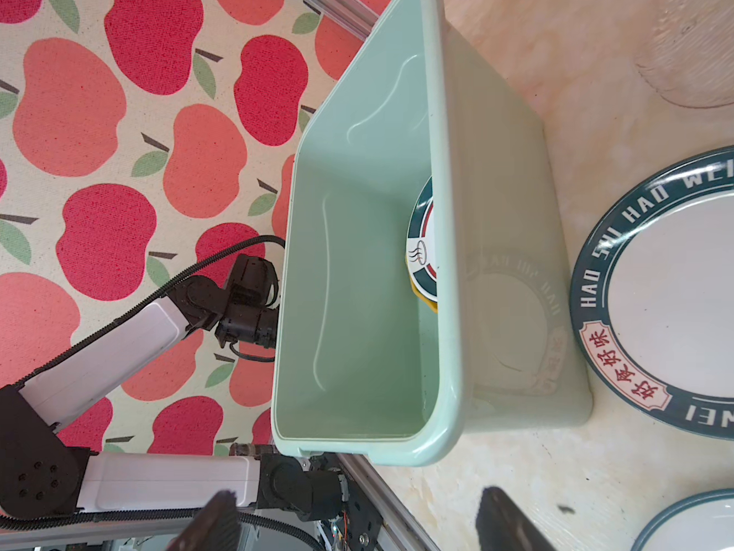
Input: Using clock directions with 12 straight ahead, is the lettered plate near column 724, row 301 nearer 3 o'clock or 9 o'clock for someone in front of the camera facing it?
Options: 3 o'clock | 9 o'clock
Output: 9 o'clock
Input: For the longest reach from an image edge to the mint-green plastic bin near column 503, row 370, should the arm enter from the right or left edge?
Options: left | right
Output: left
